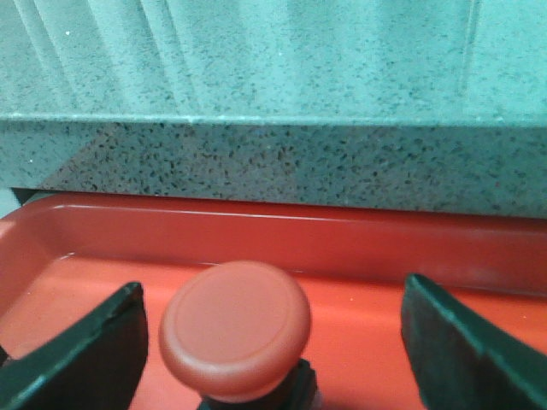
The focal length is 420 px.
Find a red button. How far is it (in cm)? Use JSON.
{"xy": [234, 330], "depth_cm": 10.4}
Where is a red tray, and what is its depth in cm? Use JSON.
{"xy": [71, 248], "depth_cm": 24.3}
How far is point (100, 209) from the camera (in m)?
0.22
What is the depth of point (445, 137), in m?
0.14
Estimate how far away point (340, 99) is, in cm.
16.4
